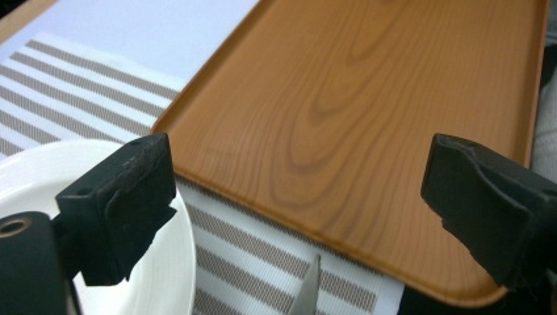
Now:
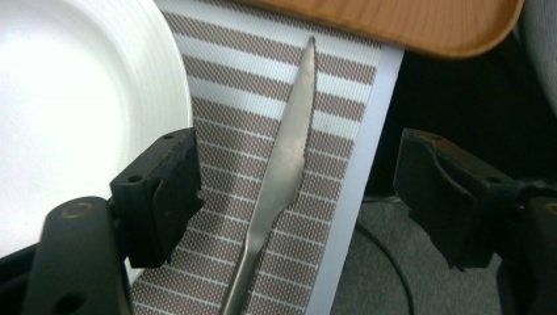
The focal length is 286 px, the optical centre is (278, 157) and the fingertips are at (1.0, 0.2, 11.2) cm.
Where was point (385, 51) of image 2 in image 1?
[386, 282]
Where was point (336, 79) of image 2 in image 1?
[337, 300]
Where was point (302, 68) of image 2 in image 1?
[306, 282]
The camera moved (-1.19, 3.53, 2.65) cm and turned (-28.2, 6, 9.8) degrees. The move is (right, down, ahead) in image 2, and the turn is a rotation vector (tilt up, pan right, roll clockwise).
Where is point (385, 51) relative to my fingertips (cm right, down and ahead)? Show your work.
Match in image 1: (386, 282)
Lens distortion: small
Corrected for the turn = (386, 282) rotated by (28.2, -6, -9.8) degrees = (353, 118)
Parallax in y = 118 - 51 = 67 px
Pixels from centre = 118 - 157 = -39 px
Depth = (focal length * move down - pixels from centre * move ahead) / parallax = (286 * 3.53 - (-39) * 2.65) / 67 = (1009.58 - (-103.35)) / 67 = 1112.93 / 67 = 16.6 cm
Right of the camera = (x - centre x) * depth / focal length = (385 - 278) * 16.6 / 286 = 6.2 cm
Down from the camera = (y - centre y) * depth / focal length = (51 - 157) * 16.6 / 286 = -6.2 cm
Offset = (right, down, depth) - fingertips = (6.2, -6.2, 16.6) - (1.0, 0.2, 11.2) = (5.2, -6.4, 5.4) cm
Would the fingertips close on that exact spot? no
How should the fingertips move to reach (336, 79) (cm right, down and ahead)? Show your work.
Match in image 1: (337, 300)
Lens distortion: small
Corrected for the turn = (337, 300) rotated by (28.2, -6, -9.8) degrees = (311, 140)
Parallax in y = 140 - 79 = 61 px
Pixels from centre = 140 - 157 = -17 px
Depth = (focal length * move down - pixels from centre * move ahead) / parallax = (286 * 3.53 - (-17) * 2.65) / 61 = (1009.58 - (-45.05)) / 61 = 1054.63 / 61 = 17.3 cm
Right of the camera = (x - centre x) * depth / focal length = (336 - 278) * 17.3 / 286 = 3.5 cm
Down from the camera = (y - centre y) * depth / focal length = (79 - 157) * 17.3 / 286 = -4.7 cm
Offset = (right, down, depth) - fingertips = (3.5, -4.7, 17.3) - (1.0, 0.2, 11.2) = (2.5, -4.9, 6.1) cm
Would the fingertips close on that exact spot? no
